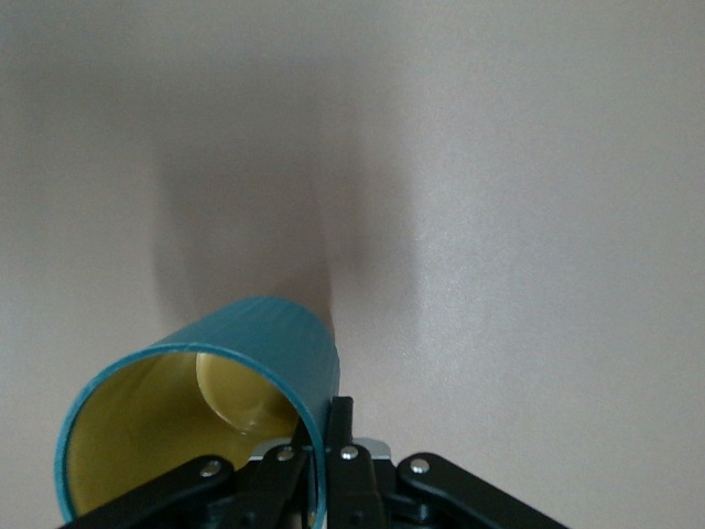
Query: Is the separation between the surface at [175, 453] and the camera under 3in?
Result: No
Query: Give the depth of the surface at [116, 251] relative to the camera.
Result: 9.0in
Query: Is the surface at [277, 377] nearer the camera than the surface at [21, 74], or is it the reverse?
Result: The surface at [277, 377]
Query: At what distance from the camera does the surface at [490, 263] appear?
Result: 8.7in
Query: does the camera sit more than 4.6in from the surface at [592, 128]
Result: Yes
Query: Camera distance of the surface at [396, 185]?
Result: 8.6in
